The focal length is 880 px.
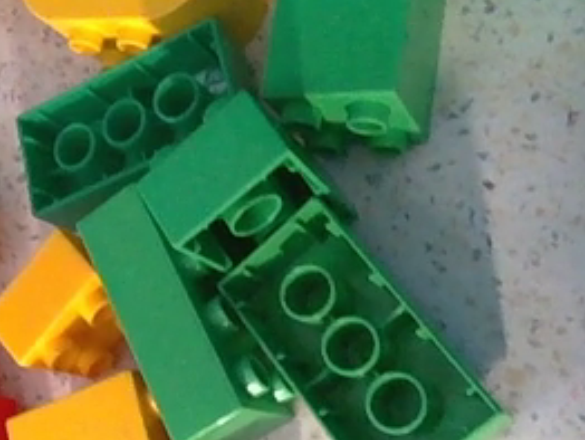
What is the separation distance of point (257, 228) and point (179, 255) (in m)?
0.02

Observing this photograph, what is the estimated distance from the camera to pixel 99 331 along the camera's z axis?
0.731 ft

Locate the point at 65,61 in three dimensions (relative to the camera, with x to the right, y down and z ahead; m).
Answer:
(-0.071, -0.049, 0.272)

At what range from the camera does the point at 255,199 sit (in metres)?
0.19

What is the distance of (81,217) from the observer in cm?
23.4

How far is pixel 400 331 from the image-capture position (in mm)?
195

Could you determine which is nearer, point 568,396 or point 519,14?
point 568,396

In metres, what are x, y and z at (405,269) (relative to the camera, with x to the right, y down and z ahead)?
(0.027, 0.012, 0.215)

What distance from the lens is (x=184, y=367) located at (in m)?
0.19

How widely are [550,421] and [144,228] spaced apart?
0.331 ft

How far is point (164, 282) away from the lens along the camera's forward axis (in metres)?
0.20

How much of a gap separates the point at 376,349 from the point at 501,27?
0.09 m

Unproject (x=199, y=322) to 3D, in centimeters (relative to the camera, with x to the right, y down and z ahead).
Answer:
(-2.1, 2.3, 19.4)

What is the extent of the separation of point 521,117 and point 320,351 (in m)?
0.07

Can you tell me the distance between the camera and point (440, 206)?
216 millimetres

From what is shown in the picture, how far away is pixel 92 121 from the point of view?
0.24m

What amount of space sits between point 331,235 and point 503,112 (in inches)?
1.96

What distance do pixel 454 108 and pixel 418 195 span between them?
0.075 ft

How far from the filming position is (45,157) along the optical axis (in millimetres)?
241
